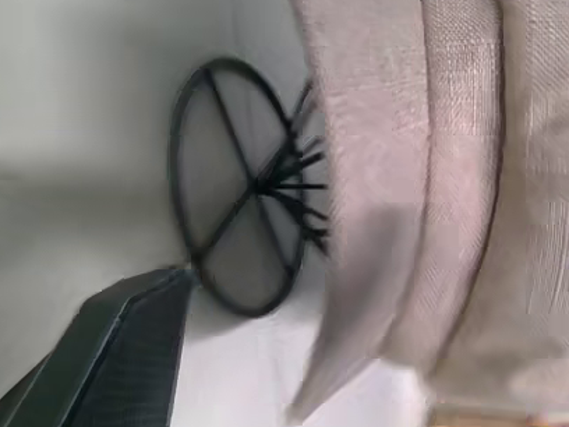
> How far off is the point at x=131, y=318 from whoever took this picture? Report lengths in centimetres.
7.3 cm
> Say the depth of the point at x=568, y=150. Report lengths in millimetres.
128 mm
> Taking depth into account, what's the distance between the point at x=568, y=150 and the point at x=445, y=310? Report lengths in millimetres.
58 mm
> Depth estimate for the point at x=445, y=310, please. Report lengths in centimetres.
16.2 cm
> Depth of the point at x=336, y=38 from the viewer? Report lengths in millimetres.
115 mm
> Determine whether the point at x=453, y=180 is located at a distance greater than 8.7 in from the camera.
No
